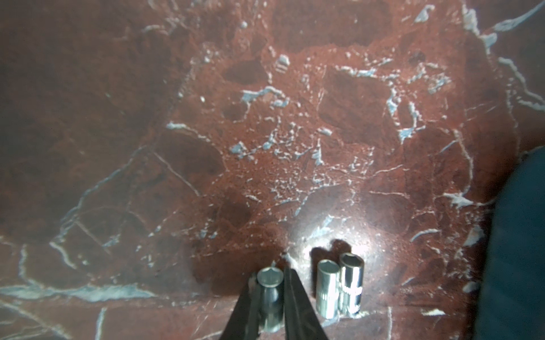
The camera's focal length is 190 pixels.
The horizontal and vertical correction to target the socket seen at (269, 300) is 1 millimeter to the left and 2 millimeters down.
